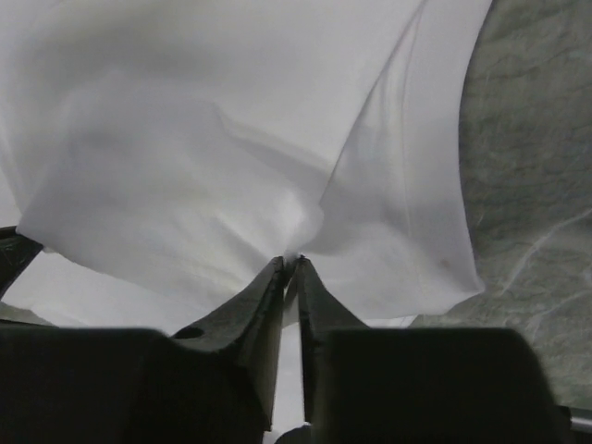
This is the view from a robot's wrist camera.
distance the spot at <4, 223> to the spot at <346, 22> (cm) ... 28
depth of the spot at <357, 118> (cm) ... 15
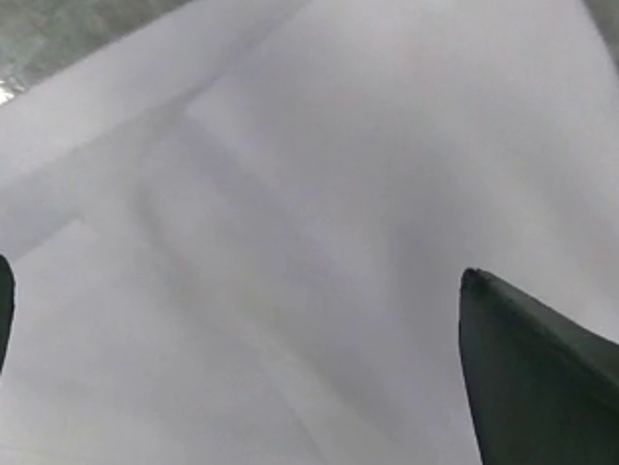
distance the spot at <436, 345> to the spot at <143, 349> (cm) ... 9
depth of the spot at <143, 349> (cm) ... 23
